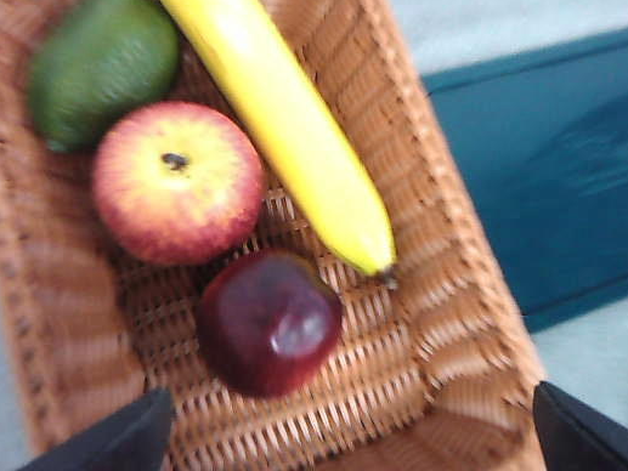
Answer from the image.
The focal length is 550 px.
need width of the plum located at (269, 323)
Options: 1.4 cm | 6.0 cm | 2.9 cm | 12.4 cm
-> 6.0 cm
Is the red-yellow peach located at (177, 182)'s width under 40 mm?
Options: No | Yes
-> No
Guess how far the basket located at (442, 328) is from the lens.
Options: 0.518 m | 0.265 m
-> 0.265 m
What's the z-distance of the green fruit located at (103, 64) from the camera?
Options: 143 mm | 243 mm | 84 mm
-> 243 mm
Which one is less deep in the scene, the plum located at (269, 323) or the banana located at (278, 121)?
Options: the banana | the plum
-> the plum
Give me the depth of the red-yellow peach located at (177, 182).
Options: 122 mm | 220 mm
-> 220 mm
